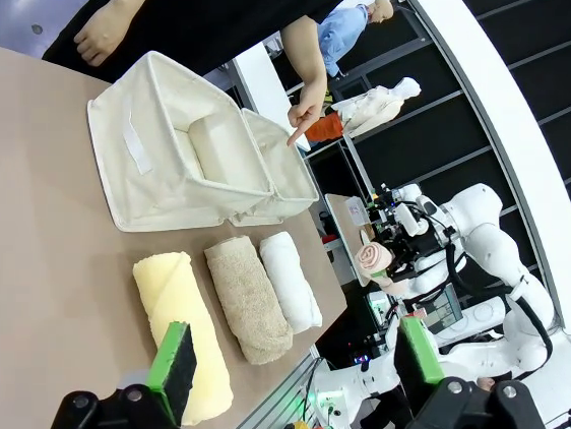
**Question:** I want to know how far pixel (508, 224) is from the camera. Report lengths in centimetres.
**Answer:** Estimated at 371 cm.

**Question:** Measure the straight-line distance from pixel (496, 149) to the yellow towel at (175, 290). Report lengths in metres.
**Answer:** Roughly 4.16 m in a straight line.

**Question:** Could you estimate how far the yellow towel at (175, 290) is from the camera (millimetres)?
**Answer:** Around 420 mm.

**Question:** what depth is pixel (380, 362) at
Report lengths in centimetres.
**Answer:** That's 102 cm.

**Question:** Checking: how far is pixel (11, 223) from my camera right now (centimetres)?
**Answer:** Somewhere near 31 cm.

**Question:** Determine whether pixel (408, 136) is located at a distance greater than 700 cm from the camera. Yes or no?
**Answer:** no

